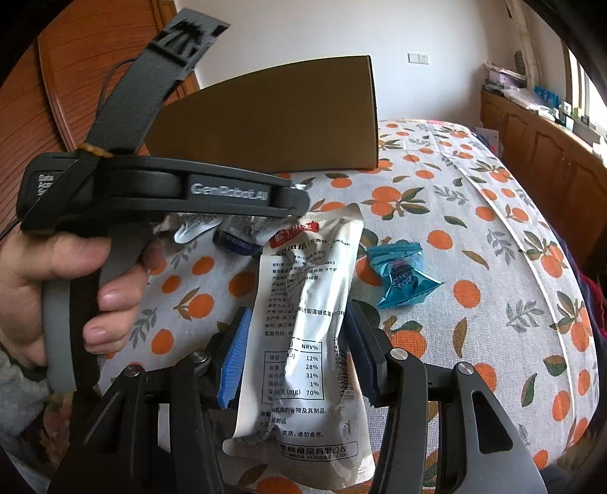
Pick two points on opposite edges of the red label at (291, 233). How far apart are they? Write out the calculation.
Real size: about 3.6 cm
Edges: (270, 241), (318, 224)
Size in pixels = sqrt((318 - 270)^2 + (241 - 224)^2) = 51 px
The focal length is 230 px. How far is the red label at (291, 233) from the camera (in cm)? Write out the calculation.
Depth = focal length * real size / size in pixels = 230 * 3.6 / 51 = 16.2 cm
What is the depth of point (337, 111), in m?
0.19
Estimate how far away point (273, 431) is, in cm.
7.3
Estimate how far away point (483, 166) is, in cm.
20.7
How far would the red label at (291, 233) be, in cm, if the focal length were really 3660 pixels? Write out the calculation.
Depth = focal length * real size / size in pixels = 3660 * 3.6 / 51 = 258.4 cm
